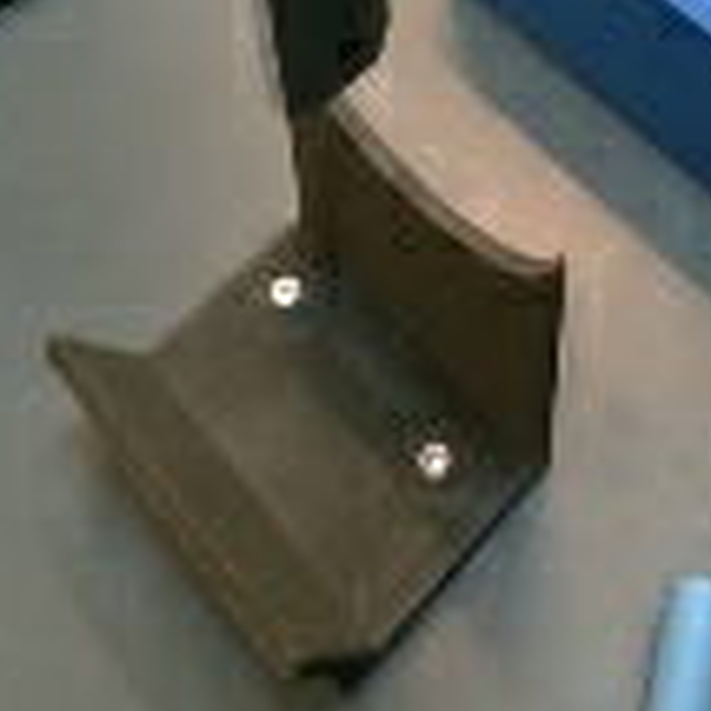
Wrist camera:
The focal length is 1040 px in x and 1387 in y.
Q: quick check: the spot at pixel (408, 588) or the spot at pixel (202, 116) closer to cam?
A: the spot at pixel (408, 588)
Q: The spot at pixel (9, 109) to the spot at pixel (508, 667), how far? Use metres.
A: approx. 0.272 m
Q: Are the camera and the fixture near (315, 448) less than 0.22 m apart?
A: no
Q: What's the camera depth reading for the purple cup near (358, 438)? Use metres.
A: No purple cup in view, so I can't say.
